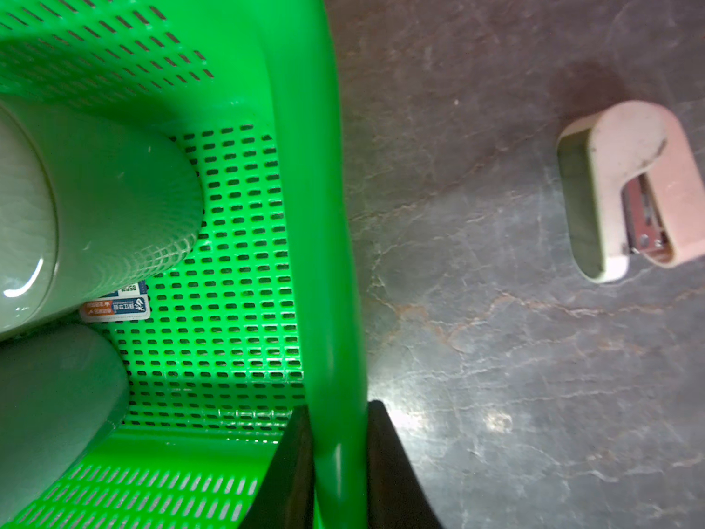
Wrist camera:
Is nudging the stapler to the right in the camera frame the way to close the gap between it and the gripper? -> No
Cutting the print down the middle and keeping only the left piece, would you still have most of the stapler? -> No
